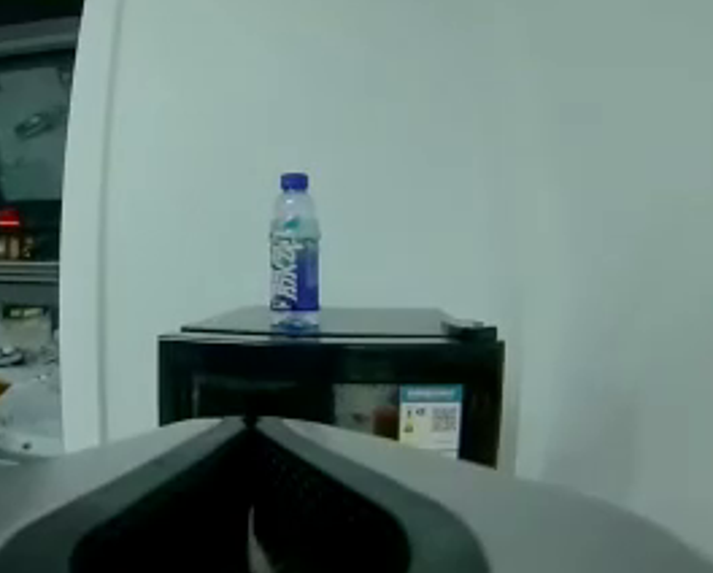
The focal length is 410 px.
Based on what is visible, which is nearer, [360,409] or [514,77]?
[360,409]

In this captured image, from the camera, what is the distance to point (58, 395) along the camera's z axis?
1.158 meters

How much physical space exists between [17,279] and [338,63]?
111.2 cm

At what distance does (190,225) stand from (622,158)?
85.3 centimetres

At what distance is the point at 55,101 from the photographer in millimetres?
981

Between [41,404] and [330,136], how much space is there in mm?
1336

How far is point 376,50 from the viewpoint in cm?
89.9

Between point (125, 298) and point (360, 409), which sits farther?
point (125, 298)

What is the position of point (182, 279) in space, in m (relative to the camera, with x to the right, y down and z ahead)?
(-0.373, -0.008, 0.827)

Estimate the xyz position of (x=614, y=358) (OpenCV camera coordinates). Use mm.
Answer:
(465, 136, 712)

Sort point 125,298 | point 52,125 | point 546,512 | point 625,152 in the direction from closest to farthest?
point 546,512 < point 625,152 < point 125,298 < point 52,125

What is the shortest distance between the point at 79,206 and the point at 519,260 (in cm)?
99.3

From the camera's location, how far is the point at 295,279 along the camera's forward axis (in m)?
0.534

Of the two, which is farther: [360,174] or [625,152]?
[360,174]

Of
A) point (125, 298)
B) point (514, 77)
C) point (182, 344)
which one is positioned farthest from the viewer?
point (514, 77)

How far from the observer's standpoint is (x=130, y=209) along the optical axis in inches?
31.43

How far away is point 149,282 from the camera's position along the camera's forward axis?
0.814 m

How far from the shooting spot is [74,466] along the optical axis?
0.072 metres

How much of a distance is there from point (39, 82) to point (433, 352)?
1.415 metres

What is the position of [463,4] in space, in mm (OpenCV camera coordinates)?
(320, -736, 949)

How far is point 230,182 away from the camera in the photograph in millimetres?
840

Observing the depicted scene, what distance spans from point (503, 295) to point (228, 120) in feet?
2.438

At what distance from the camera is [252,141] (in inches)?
33.30
